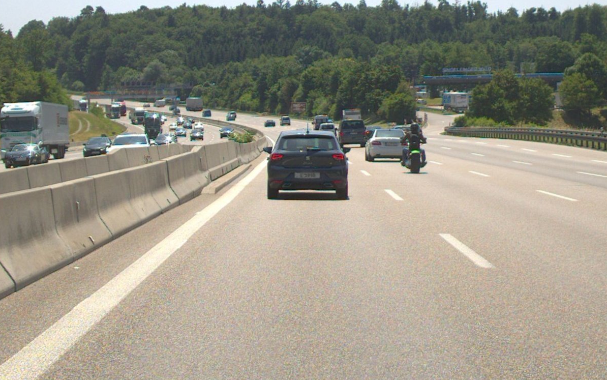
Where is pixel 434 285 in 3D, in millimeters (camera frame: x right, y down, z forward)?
(1245, 894, 16508)

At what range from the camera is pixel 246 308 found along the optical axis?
14.3 meters

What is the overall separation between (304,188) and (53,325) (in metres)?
22.5

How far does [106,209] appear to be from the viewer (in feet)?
70.4

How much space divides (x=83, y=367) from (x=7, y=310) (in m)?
3.30

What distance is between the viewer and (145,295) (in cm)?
1520

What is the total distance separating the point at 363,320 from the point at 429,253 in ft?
23.9

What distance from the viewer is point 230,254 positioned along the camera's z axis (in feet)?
65.5

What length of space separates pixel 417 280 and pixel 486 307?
2422mm

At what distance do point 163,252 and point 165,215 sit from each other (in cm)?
699

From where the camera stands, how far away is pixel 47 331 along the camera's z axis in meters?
12.6

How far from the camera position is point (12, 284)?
14.7m

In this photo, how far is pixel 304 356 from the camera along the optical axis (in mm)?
11424

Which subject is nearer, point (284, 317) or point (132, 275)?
point (284, 317)

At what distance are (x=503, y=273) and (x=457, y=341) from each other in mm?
5538

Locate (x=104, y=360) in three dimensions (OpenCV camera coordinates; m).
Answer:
(-1.27, 1.07, 11.13)

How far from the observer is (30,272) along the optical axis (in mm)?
15514

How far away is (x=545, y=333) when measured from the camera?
41.5 feet

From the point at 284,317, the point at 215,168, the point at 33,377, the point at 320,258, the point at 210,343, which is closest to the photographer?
the point at 33,377

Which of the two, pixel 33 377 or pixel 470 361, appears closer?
pixel 33 377

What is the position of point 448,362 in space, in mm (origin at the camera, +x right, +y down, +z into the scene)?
(925, 1094, 11118)

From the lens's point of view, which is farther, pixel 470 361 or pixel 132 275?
pixel 132 275

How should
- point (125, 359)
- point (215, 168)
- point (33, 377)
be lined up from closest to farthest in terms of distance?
point (33, 377), point (125, 359), point (215, 168)
